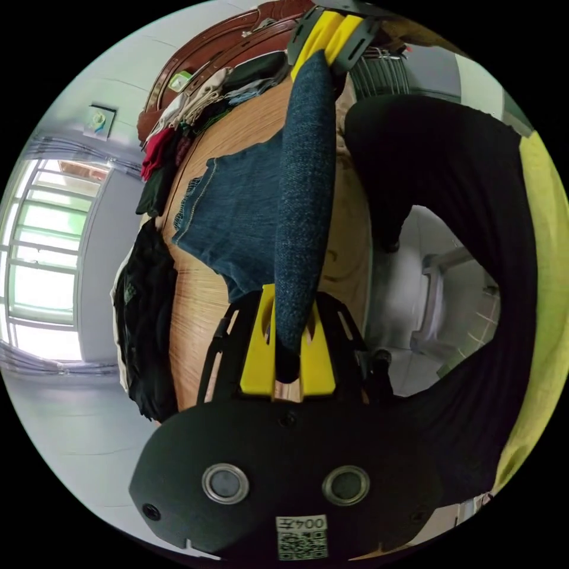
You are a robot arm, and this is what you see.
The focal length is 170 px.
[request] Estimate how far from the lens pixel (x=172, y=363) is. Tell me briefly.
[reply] The camera is separated from pixel (x=172, y=363) by 603 mm.
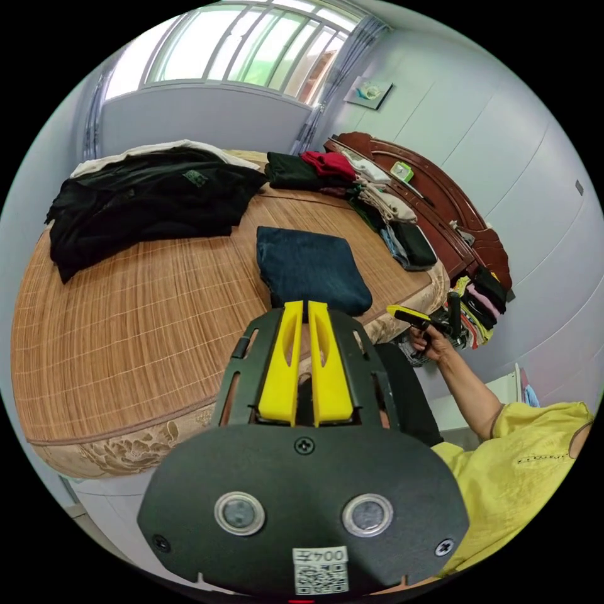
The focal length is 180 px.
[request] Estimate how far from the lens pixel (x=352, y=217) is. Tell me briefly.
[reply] The camera is separated from pixel (x=352, y=217) by 1264 mm.
